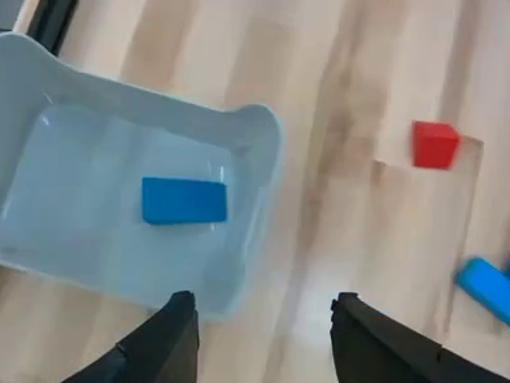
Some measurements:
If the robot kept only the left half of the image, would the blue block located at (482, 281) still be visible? no
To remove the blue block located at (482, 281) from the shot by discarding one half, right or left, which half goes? right
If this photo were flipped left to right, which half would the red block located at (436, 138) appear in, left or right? left
